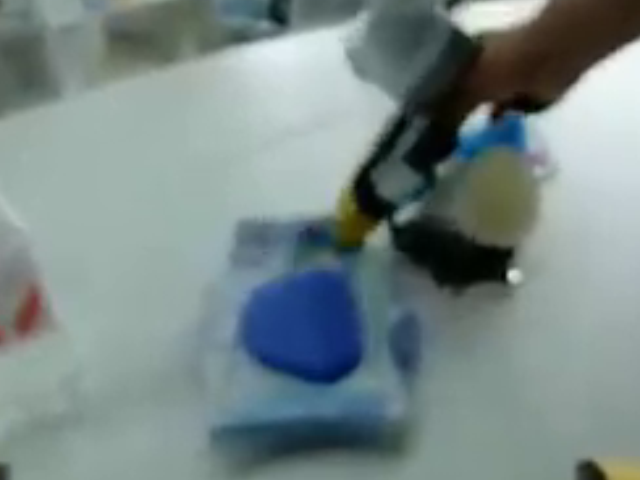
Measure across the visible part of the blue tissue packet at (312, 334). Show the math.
True size ≈ 13.6 cm
Edges: (205, 339), (417, 331)
Size in pixels = √((417 - 205)² + (339 - 331)²) = 212 px
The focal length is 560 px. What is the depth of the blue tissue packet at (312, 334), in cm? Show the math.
Depth = focal length × true size / size in pixels = 560 × 13.6 / 212 = 35.9 cm
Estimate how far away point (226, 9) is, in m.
3.132
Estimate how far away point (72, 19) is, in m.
2.934
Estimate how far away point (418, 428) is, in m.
0.281
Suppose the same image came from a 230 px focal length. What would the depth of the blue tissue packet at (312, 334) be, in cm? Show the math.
Depth = focal length × true size / size in pixels = 230 × 13.6 / 212 = 14.8 cm
